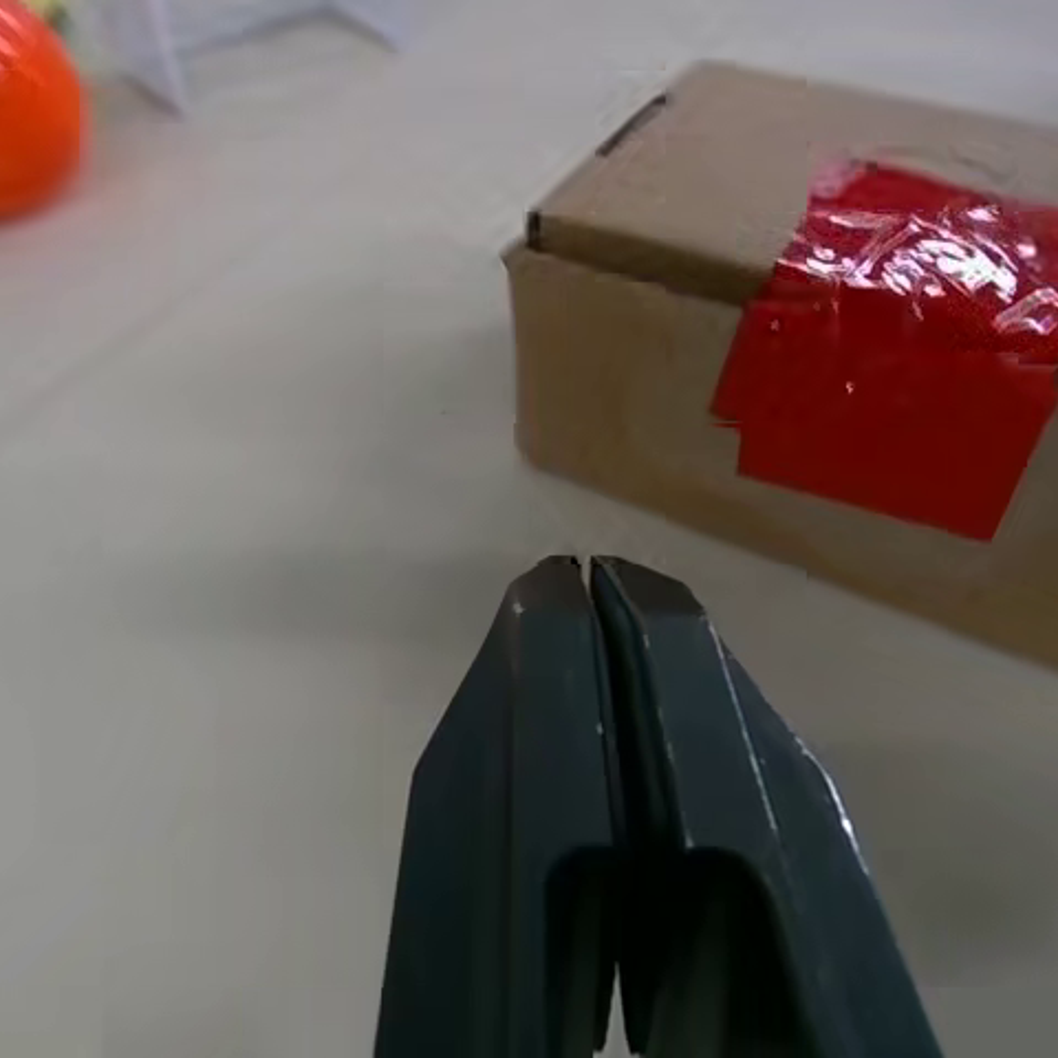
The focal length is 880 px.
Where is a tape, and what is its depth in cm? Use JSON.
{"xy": [902, 340], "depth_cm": 13.3}
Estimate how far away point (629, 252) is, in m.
0.155
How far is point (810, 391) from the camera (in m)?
0.143
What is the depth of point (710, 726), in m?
0.064
